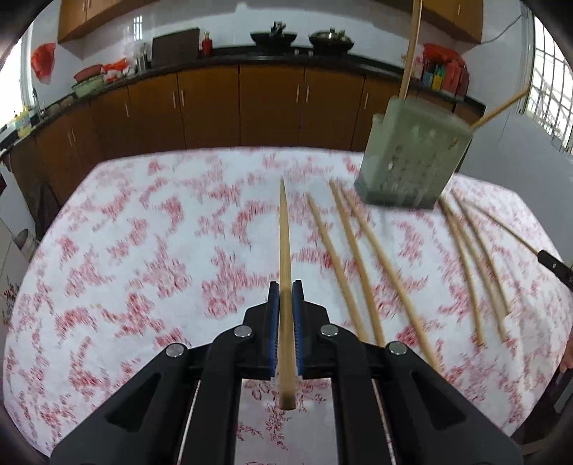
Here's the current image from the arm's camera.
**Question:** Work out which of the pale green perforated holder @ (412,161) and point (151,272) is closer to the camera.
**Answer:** Point (151,272).

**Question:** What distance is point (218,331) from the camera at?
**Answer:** Approximately 15.2 cm.

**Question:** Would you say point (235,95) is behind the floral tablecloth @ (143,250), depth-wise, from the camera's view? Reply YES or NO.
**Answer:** YES.

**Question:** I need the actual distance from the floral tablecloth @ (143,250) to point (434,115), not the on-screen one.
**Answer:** They're about 33.9 cm apart.

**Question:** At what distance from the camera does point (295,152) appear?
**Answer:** Roughly 34.7 cm.

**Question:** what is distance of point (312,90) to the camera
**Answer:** Depth: 109.7 cm.

